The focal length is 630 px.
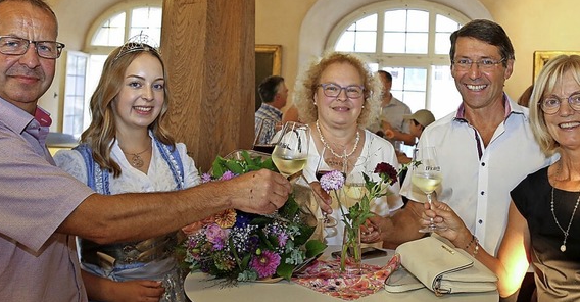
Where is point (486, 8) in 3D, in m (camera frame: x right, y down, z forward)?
(2.41, -1.75, 7.73)

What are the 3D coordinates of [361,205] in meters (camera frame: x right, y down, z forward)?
(0.23, 0.18, 2.04)

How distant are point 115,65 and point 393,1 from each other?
7.92 m

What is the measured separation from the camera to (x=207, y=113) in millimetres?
3090

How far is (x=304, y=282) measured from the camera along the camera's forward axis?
1.95 metres

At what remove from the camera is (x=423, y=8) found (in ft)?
31.2

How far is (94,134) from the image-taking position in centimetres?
221

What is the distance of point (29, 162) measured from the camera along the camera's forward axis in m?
1.57

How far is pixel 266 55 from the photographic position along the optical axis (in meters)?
8.31

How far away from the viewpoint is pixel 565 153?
227cm

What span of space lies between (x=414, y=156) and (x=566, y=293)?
2.29ft

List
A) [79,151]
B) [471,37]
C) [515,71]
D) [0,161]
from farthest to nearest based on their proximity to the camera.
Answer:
[515,71]
[471,37]
[79,151]
[0,161]

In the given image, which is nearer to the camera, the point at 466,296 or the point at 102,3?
the point at 466,296

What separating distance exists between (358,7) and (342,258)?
796cm

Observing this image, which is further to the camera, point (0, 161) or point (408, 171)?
point (408, 171)

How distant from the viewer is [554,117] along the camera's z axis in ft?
7.36

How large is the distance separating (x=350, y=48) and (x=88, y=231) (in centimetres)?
847

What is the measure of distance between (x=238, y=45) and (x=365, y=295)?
1.66 meters

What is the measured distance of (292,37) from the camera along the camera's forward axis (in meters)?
8.33

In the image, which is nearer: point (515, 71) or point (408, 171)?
point (408, 171)

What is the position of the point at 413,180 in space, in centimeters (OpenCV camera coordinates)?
(41, 10, 212)

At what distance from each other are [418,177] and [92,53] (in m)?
9.40

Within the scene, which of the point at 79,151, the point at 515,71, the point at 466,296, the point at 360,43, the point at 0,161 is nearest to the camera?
the point at 0,161
